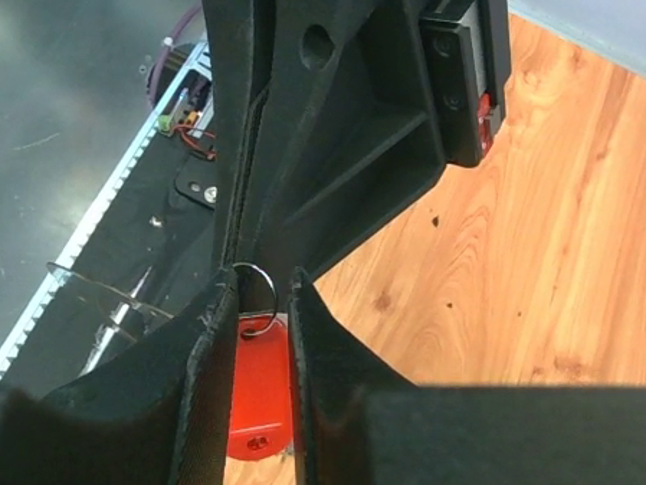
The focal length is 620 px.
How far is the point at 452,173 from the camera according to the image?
571 mm

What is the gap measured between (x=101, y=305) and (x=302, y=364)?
42.0cm

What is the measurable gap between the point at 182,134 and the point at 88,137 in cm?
7.8

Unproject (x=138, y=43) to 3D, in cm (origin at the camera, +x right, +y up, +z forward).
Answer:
(-16.7, 18.0, 54.2)

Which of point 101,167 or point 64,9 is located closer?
point 101,167

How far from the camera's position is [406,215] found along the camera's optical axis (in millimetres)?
550

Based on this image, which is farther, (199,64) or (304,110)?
(199,64)

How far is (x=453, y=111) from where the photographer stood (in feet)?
0.54

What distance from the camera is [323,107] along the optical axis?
0.15 m

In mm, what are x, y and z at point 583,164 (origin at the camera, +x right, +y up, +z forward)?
(249, 75, 601)

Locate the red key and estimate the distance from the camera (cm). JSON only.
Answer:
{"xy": [259, 395], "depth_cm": 15.9}

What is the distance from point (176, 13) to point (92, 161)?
0.545ft

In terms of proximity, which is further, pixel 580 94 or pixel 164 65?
pixel 580 94

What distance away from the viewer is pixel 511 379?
0.53m

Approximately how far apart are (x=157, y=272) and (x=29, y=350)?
0.358 ft

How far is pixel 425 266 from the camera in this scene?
1.770ft

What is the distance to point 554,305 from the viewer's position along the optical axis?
554mm

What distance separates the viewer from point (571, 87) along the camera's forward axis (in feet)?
2.05
